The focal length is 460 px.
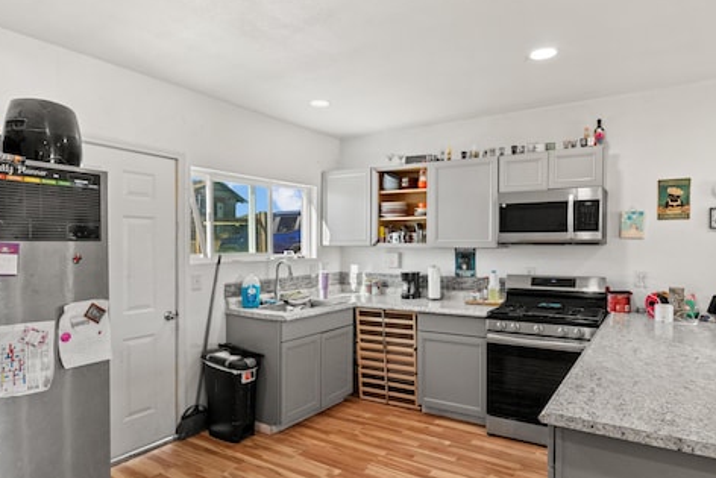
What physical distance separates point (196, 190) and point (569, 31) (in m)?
2.75

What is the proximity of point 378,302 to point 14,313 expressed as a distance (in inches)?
111

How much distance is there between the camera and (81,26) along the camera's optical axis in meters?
2.54

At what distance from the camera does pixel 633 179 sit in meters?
3.56

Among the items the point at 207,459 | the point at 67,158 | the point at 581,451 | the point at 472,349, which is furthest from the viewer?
the point at 472,349

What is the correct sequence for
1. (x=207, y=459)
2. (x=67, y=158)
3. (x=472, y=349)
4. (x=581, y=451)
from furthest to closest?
1. (x=472, y=349)
2. (x=207, y=459)
3. (x=67, y=158)
4. (x=581, y=451)

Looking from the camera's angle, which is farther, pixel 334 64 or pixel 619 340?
pixel 334 64

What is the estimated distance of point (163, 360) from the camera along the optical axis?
3268 millimetres

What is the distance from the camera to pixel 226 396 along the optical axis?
10.7 ft

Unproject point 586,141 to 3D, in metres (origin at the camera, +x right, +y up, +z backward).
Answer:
(1.78, 0.75, -3.60)

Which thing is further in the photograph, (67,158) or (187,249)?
(187,249)

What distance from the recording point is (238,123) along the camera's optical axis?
3923mm

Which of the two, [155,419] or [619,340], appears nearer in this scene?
[619,340]

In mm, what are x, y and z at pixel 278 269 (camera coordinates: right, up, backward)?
(-727, -284, -4210)

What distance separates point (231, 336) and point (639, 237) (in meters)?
3.29

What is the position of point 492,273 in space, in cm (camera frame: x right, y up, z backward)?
(121, -32, -412)

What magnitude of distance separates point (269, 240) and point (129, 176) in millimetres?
1372

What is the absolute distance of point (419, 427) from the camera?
3493 millimetres

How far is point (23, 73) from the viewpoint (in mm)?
2629

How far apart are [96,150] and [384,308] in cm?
241

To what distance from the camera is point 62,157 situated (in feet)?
6.82

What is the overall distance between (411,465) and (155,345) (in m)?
1.94

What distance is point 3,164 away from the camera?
1798 millimetres
